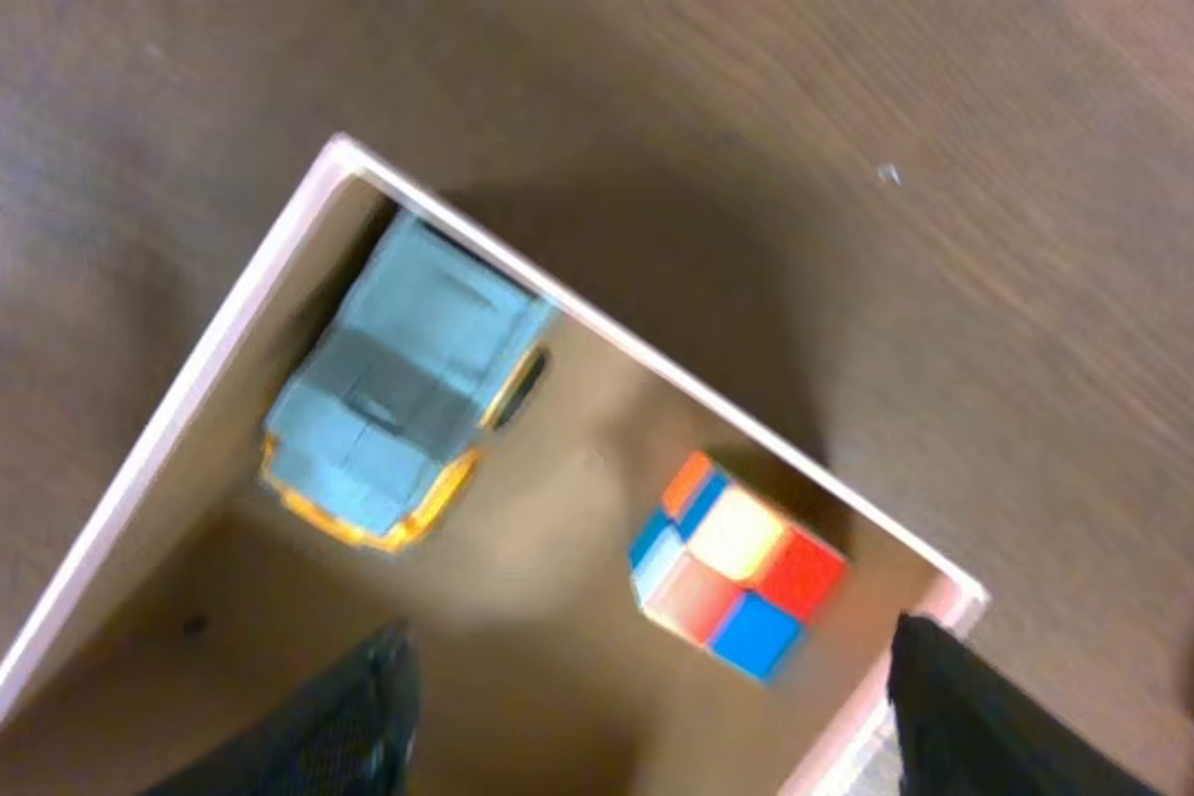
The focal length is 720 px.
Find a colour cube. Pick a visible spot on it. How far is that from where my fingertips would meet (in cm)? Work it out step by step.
Where the fingertips would meet: pixel (636, 659), depth ≈ 9.5 cm
Colour cube: pixel (739, 573), depth ≈ 22.6 cm
Forward = object depth − fingertip depth = 22.6 − 9.5 = 13.1 cm
Right of the fingertips ≈ 3.2 cm
Down from the fingertips ≈ 2.1 cm
Straight-line distance = √(forward² + right² + down²) = √(13.1² + 3.2² + 2.1²) = 13.6 cm
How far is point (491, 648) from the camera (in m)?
0.28
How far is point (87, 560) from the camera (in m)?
0.15
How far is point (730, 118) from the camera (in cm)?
25.7
